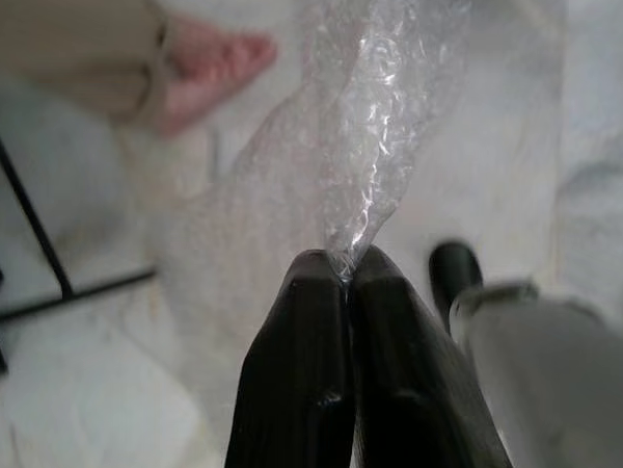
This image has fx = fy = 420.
Question: From this vantage point, how far off is the point at [470, 254]? [metres] A rough figure will do. Reply in plain English.
Answer: The depth of the point at [470, 254] is 0.63 metres.

Question: The point at [204, 372] vs the point at [545, 232], which is nearer the lens? Reply in plain English.
Answer: For the point at [204, 372] versus the point at [545, 232], closer to the camera is the point at [545, 232].

Question: Quick one: depth of the point at [522, 222]? [metres] A rough figure will do. Reply in plain English.
Answer: Seen from the camera, the point at [522, 222] lies at a depth of 0.62 metres.

Question: So how far away from us is the point at [105, 196] in this picture? [metres] A rough figure will do. Reply in plain English.
Answer: In camera coordinates, the point at [105, 196] has a depth of 0.83 metres.

